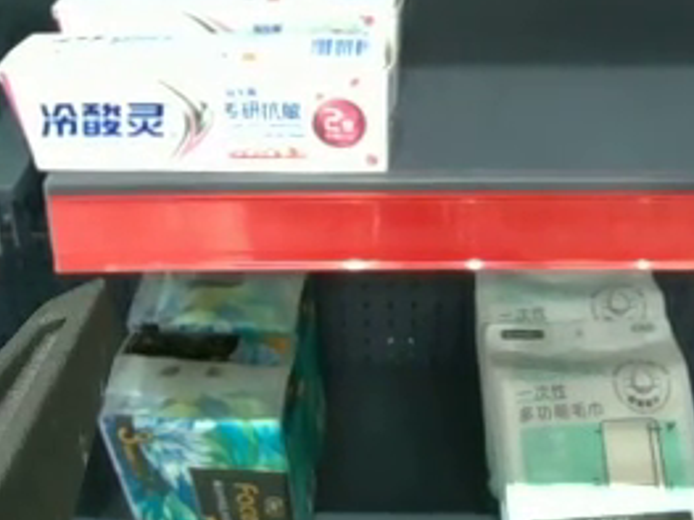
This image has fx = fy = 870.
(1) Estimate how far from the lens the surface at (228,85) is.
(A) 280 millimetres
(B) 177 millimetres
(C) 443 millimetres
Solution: C
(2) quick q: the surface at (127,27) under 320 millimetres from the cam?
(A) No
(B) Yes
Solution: A
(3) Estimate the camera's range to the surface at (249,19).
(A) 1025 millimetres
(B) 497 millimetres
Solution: B
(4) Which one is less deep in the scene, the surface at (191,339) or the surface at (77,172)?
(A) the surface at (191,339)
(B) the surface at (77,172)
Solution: B
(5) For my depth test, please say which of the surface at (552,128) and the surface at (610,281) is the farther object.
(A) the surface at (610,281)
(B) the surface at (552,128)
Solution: A
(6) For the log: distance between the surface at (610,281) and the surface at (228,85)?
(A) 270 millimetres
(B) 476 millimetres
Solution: B
